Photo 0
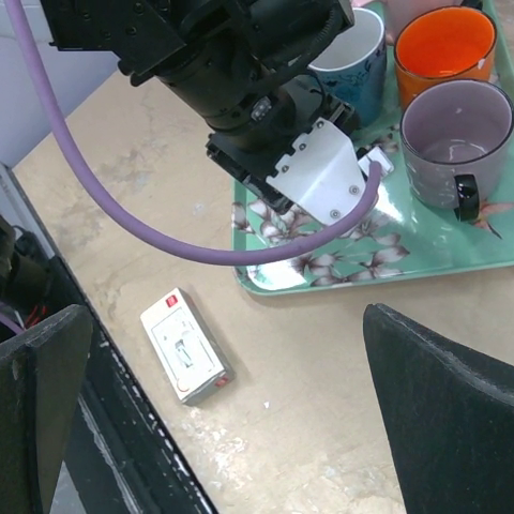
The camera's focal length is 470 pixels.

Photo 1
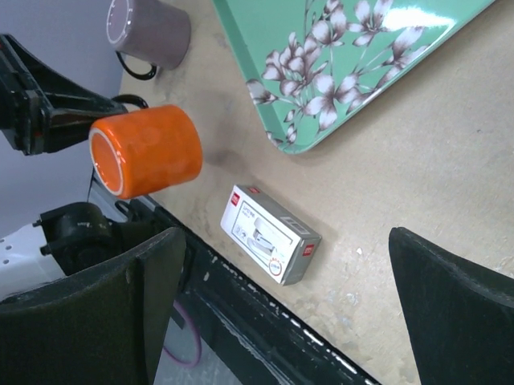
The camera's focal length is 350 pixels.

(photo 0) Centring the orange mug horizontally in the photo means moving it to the left.
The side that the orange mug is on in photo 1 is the left.
